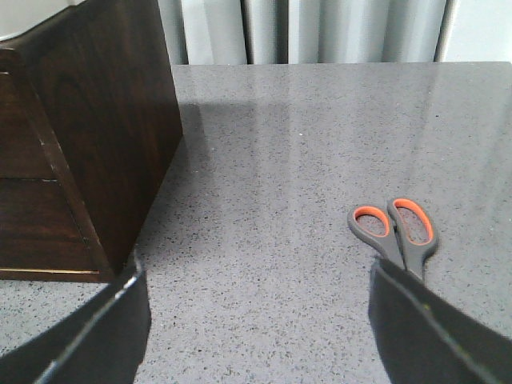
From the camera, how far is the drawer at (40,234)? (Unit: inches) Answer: about 12.1 in
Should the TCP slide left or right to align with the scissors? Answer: right
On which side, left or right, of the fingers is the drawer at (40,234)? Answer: left
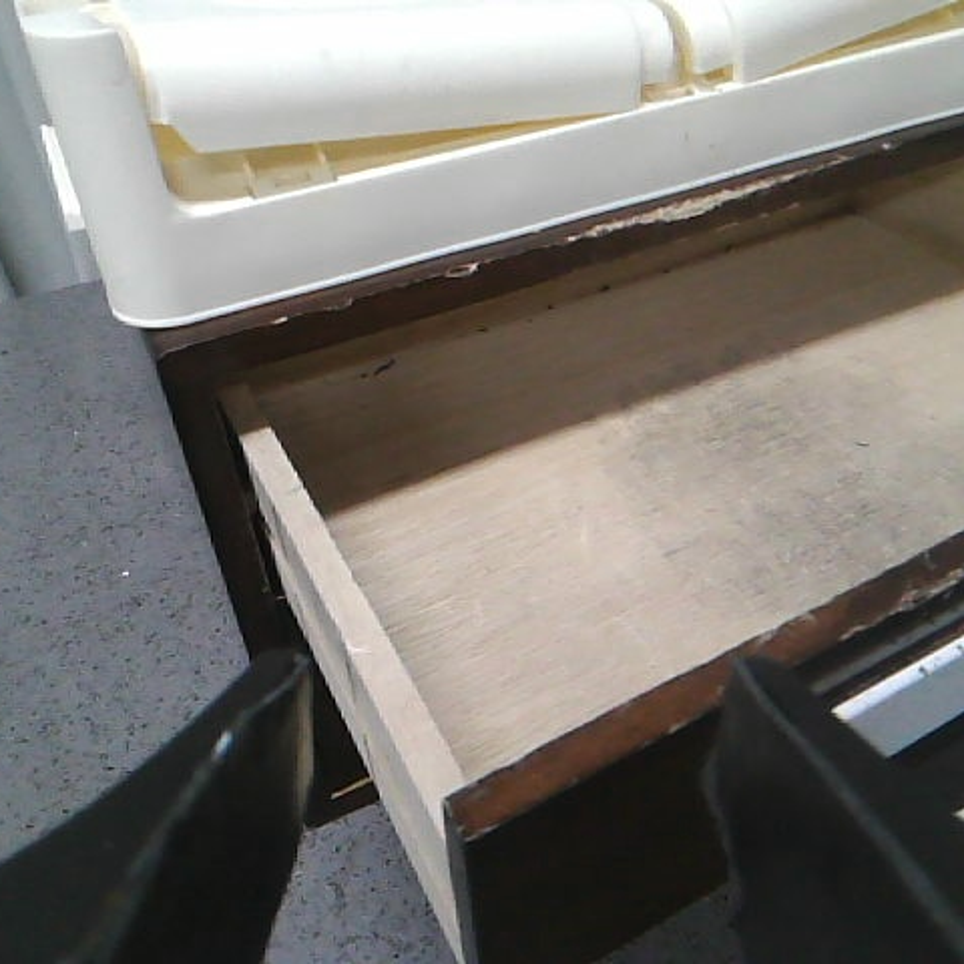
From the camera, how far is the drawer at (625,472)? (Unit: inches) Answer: about 13.6 in
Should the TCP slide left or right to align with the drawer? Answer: right
